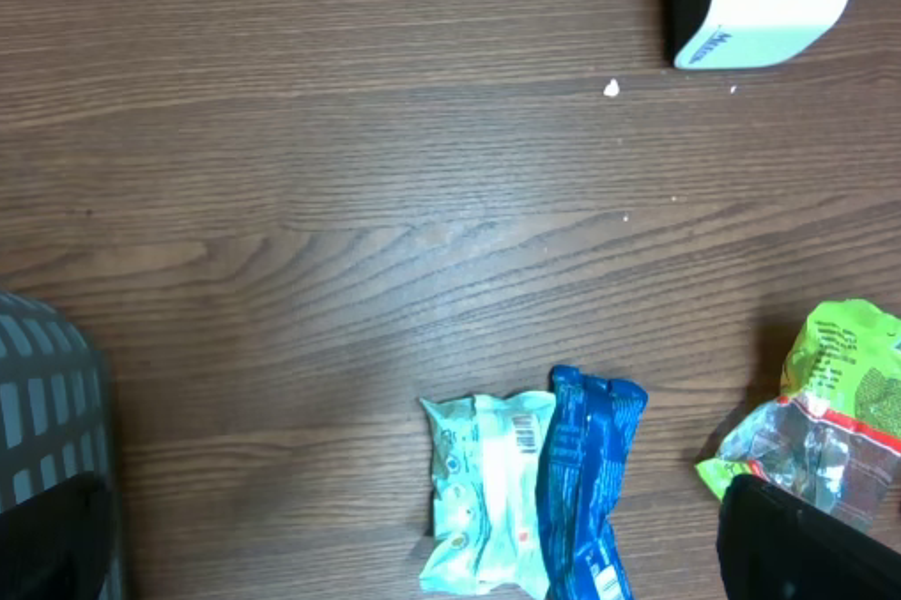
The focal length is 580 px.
Teleop check — nudging the hand 300 mm forward, would it still be short of the blue packet at column 600, row 406? (Y/N) N.
Which way to the blue packet at column 600, row 406 from the tool tip, left or right? Tell me briefly. Right, that's it.
